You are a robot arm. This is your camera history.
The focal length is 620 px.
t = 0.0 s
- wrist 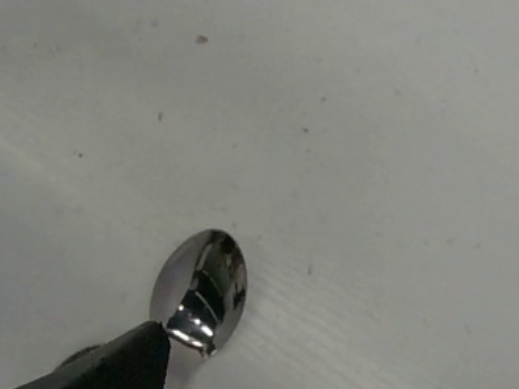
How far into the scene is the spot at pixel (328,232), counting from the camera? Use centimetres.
31.6cm

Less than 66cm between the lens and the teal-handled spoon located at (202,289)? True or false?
true

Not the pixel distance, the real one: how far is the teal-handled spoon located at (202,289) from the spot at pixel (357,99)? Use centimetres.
13.5cm

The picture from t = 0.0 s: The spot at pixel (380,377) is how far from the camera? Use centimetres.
30.0cm

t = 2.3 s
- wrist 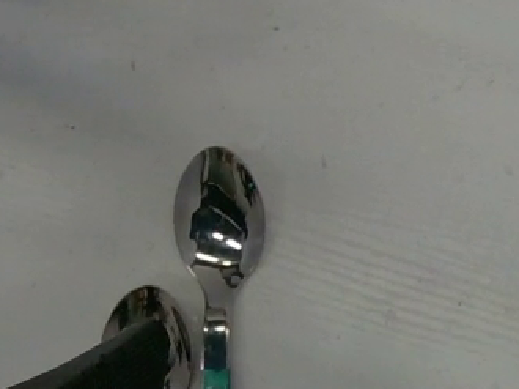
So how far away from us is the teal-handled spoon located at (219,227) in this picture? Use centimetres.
27.3cm

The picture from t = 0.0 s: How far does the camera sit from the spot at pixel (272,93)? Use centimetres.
33.2cm

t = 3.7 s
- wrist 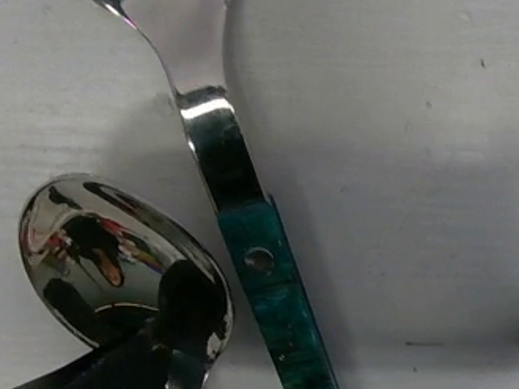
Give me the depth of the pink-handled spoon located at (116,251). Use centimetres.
14.1cm

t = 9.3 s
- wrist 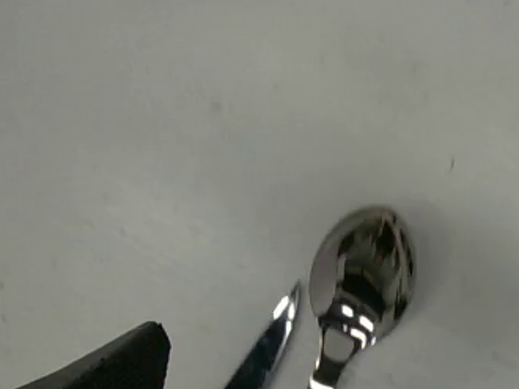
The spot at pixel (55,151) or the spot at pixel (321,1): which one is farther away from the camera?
the spot at pixel (55,151)

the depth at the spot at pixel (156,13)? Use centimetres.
27.4cm

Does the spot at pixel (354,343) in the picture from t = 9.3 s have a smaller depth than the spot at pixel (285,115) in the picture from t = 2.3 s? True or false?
true

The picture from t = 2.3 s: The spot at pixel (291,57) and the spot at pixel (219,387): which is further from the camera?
the spot at pixel (291,57)

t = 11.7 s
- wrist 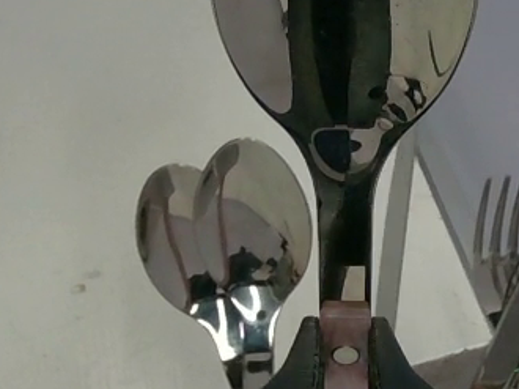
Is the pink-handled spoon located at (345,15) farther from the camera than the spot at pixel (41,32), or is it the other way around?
the spot at pixel (41,32)

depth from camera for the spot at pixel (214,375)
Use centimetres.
32.8cm

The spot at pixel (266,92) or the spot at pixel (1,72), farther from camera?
the spot at pixel (1,72)

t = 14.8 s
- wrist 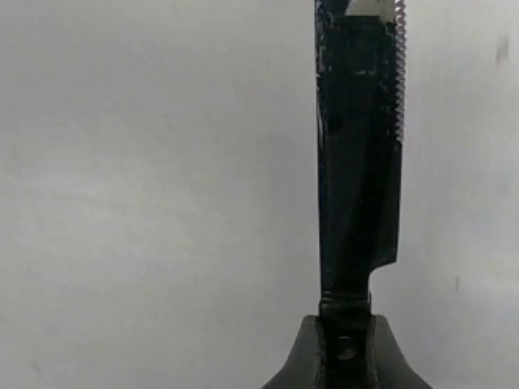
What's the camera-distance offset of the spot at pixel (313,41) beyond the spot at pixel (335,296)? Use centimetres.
4.9cm

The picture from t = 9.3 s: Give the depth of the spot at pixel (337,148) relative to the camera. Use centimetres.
25.1cm

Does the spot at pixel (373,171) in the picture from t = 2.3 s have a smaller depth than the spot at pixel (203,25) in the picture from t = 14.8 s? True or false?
false

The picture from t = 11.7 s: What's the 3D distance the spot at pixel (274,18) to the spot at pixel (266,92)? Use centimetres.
1.3cm

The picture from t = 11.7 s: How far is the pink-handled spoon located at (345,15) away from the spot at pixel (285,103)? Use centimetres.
1.9cm

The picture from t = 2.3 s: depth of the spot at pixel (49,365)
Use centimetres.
29.5cm

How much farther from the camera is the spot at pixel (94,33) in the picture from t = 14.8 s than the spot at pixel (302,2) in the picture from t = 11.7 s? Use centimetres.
7.3cm

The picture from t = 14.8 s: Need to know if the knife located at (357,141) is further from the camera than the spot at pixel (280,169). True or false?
false

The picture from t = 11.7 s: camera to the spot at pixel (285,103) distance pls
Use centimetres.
11.6cm

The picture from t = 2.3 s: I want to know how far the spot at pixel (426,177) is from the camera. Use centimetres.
29.3cm

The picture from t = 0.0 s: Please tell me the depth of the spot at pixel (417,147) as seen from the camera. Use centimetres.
33.2cm

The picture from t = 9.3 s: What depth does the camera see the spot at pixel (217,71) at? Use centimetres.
26.6cm

